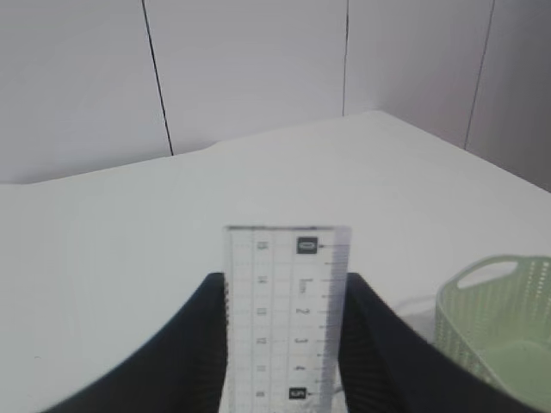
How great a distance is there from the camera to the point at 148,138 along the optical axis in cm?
82.9

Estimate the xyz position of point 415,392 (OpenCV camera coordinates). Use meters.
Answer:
(0.021, 0.031, 0.066)

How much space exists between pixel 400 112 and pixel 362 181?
40.9 cm

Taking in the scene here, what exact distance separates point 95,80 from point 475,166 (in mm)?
681

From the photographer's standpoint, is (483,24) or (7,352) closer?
(7,352)

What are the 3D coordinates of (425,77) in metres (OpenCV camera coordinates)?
(0.358, -0.276, 1.023)

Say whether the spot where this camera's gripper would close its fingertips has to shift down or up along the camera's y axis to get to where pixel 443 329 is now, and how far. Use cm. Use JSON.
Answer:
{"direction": "down", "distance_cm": 7.9}

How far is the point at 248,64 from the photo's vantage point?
840 mm

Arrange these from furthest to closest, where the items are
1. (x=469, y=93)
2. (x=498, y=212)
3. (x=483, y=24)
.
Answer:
1. (x=469, y=93)
2. (x=483, y=24)
3. (x=498, y=212)

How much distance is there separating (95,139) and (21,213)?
18.9cm

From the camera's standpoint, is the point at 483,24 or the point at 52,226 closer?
the point at 52,226

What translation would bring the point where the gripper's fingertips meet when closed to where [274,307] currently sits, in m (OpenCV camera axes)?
(-0.003, 0.003, 0.007)

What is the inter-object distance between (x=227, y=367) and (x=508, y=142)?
132.5 centimetres

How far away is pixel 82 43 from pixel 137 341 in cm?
51.4

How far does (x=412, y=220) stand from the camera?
2.006 ft

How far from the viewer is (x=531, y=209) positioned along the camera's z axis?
0.624 meters

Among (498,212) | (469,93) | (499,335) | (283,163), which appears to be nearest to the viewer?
(499,335)

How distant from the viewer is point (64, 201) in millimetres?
703

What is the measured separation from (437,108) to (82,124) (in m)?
0.827

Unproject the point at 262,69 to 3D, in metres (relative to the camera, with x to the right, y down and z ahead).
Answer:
(-0.029, -0.248, 0.855)

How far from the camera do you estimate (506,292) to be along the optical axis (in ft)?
1.319

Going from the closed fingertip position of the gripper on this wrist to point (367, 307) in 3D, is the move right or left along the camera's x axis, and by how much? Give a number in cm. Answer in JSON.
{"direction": "right", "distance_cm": 1.8}

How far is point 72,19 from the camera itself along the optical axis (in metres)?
0.689

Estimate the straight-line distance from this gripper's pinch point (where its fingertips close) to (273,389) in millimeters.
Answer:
34

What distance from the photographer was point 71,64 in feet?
2.356

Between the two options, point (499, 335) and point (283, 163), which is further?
point (283, 163)

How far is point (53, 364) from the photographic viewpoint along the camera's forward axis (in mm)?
425
